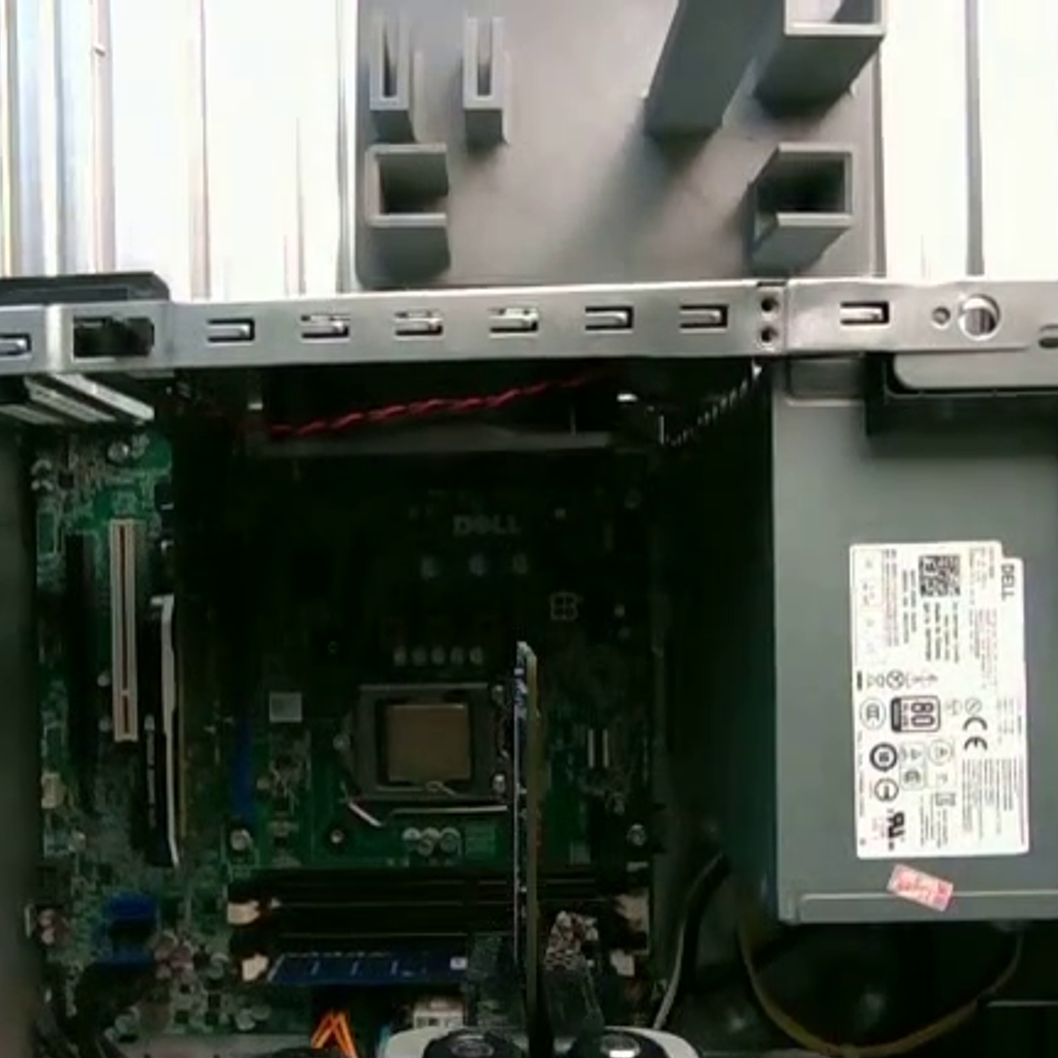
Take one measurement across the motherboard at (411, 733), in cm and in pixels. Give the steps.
Physical size ~ 24.2 cm
Edge pixels: (42, 733), (652, 733)
Apparent size = 652 - 42 = 610 px
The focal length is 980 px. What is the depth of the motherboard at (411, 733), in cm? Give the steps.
Distance = focal length * physical size / apparent size = 980 * 24.2 / 610 = 38.9 cm
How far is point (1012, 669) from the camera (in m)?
0.237
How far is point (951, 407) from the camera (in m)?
0.229
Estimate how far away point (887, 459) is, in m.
0.237
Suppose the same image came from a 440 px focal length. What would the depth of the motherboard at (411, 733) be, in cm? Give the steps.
Distance = focal length * physical size / apparent size = 440 * 24.2 / 610 = 17.5 cm
